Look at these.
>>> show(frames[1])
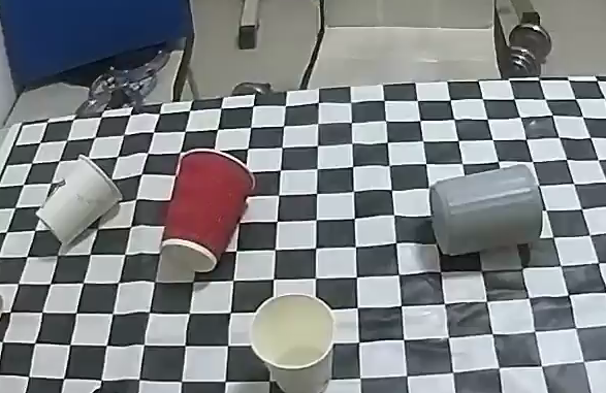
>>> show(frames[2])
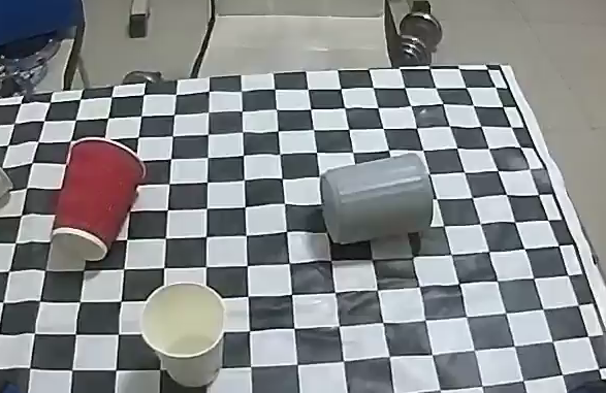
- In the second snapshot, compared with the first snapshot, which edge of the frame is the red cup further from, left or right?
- right
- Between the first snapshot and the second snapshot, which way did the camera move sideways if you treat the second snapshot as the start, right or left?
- left
